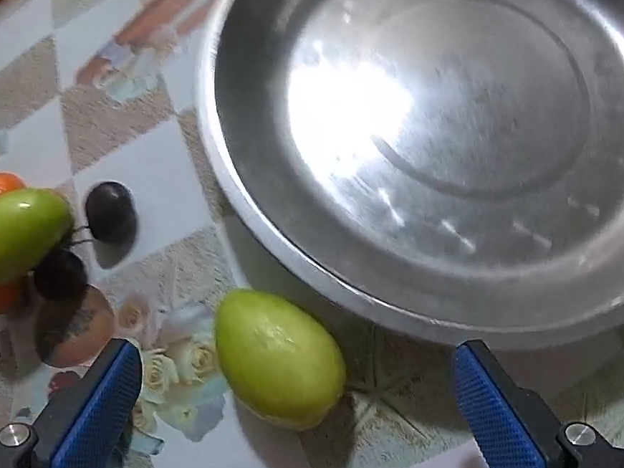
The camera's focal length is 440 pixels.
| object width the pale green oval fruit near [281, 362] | 5.1 centimetres |
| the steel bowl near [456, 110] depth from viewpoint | 17.8 centimetres |
